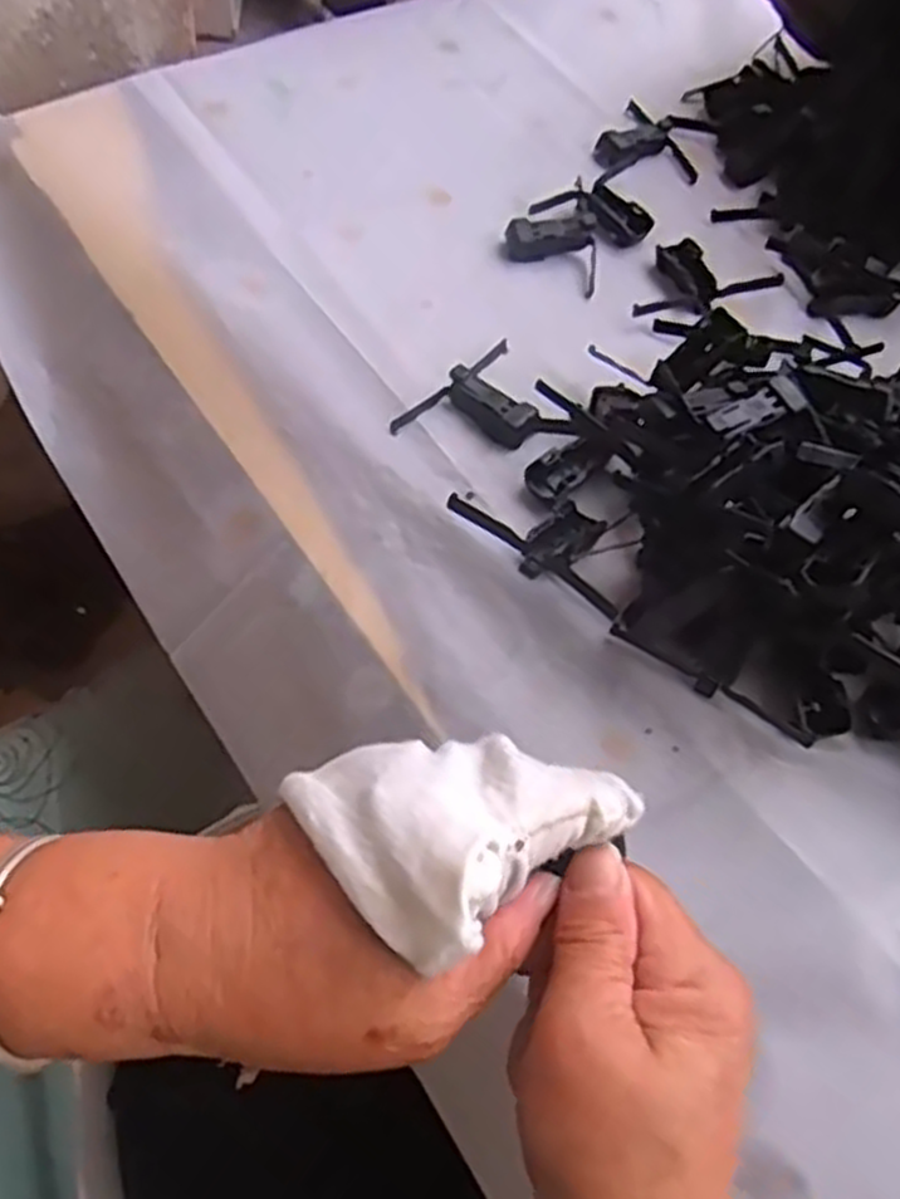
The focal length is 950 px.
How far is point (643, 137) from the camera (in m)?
0.584
